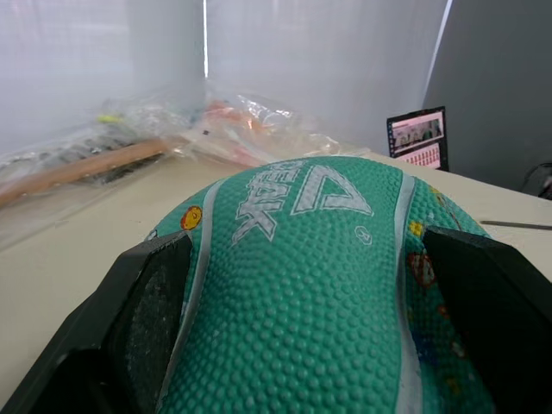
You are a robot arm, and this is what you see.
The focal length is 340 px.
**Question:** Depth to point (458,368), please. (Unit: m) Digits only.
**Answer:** 0.077

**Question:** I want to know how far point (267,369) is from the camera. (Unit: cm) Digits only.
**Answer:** 6.6

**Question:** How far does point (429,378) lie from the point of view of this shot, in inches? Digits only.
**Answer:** 3.1

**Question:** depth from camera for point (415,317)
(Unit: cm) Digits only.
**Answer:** 8.7

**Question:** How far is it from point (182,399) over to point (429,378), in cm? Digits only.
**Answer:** 5.6

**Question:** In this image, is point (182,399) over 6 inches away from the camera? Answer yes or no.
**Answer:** No

